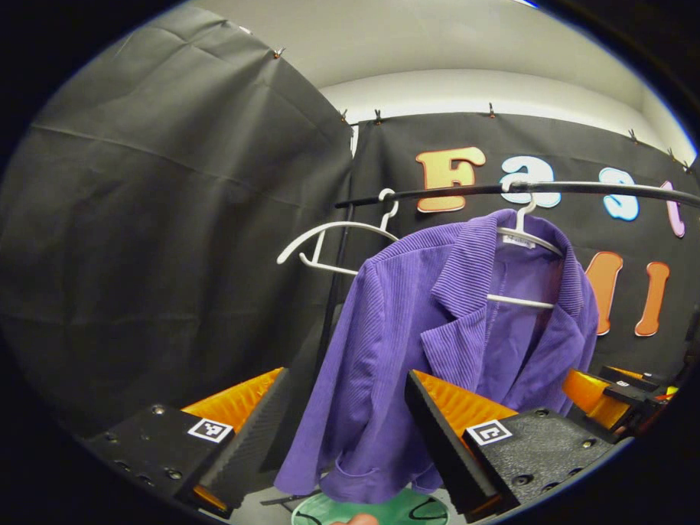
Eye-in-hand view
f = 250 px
The picture puts the purple jacket located at [445, 342] at a depth of 0.233 m.
The depth of point [455, 205] is 0.733 m.
The segment joining the purple jacket located at [445, 342] and point [219, 114] has a length of 0.707 m.
The distance from point [316, 132] to point [345, 333] is 0.848 m.
Measured from the camera, point [395, 370] is 0.240 m away.
A straight line from point [395, 370] to point [438, 357] would be 0.049 m long.
Point [316, 132] sits 0.796 m from the camera.
